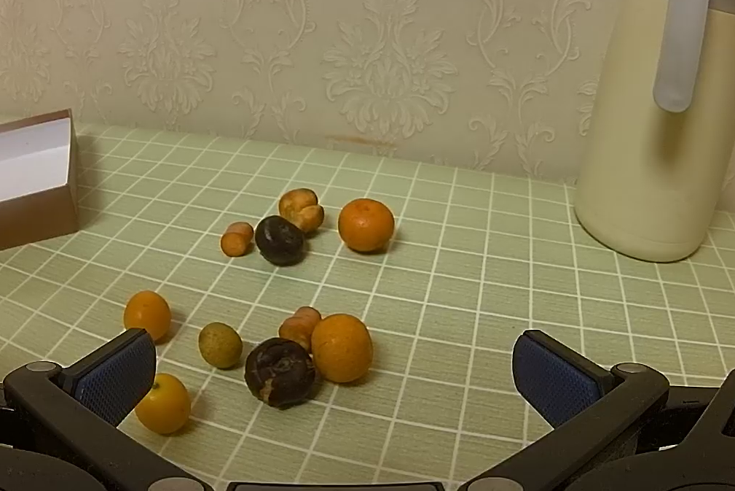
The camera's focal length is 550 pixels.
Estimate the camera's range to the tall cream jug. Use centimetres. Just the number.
30.4

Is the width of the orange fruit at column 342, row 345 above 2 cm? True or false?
true

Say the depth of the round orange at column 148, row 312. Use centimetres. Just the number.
33.6

